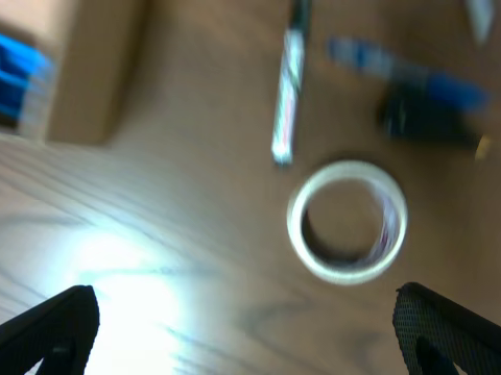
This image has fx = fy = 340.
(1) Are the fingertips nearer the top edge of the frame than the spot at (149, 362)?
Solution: yes
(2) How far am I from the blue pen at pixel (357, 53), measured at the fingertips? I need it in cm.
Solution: 25.0 centimeters
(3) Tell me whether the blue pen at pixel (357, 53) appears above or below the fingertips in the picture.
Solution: above
